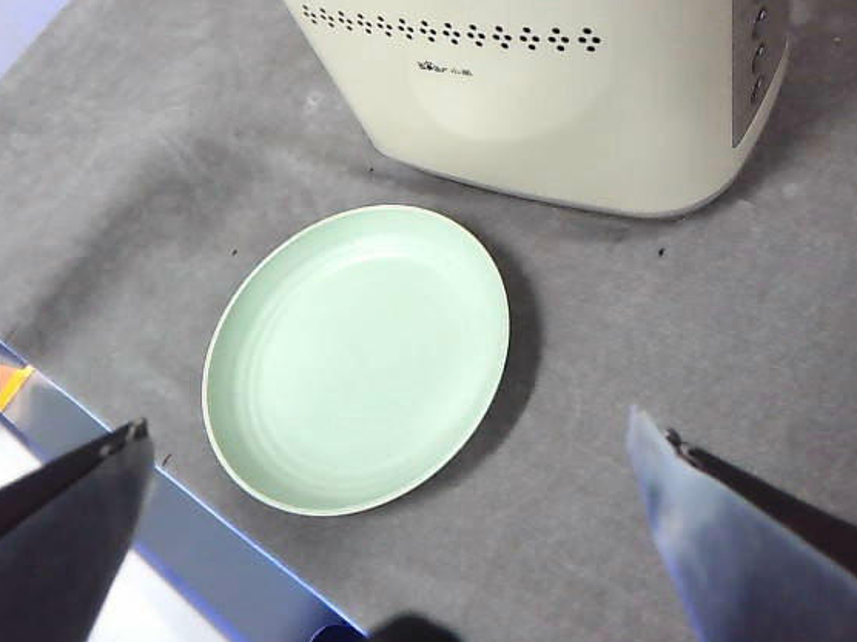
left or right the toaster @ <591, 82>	Right.
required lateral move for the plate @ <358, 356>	Left.
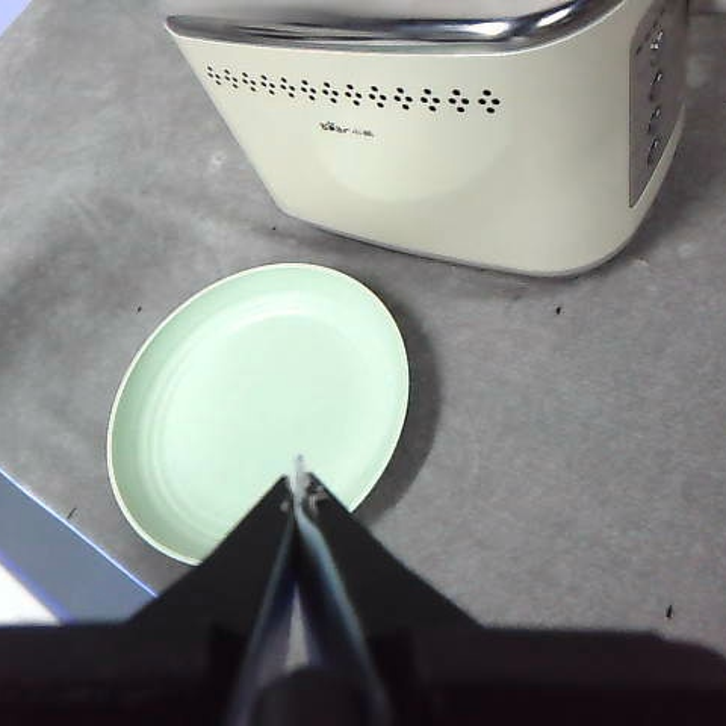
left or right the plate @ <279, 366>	Left.
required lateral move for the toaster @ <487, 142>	Right.
